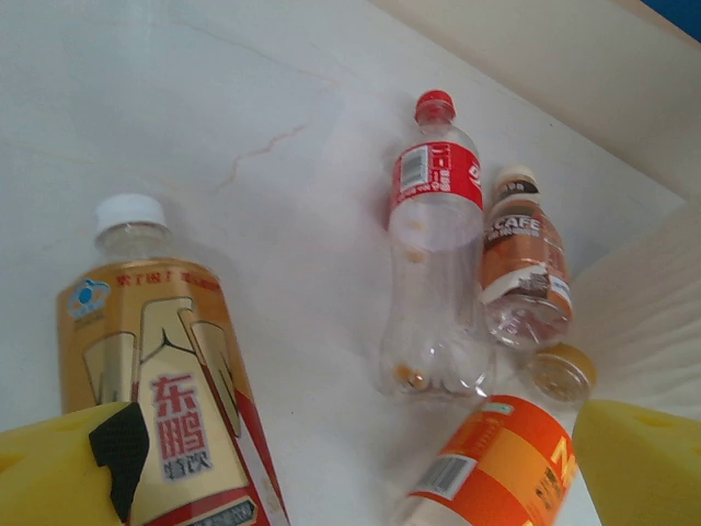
| the gold-labelled bottle at pixel (164, 385) depth estimate | 0.146 m |
| dist the red-labelled bottle at pixel (436, 218) to the gold-labelled bottle at pixel (164, 385) | 0.173 m |
| camera depth of the spot at pixel (114, 406) | 0.086 m |
| viewer distance to the spot at pixel (323, 152) | 0.318 m |
| camera range to the orange-labelled bottle at pixel (494, 460) | 0.192 m |
| the red-labelled bottle at pixel (436, 218) camera range | 0.257 m |
| camera depth of the spot at pixel (500, 359) | 0.290 m |
| more remote of the spot at pixel (36, 124) and the spot at pixel (33, 481) | the spot at pixel (36, 124) |
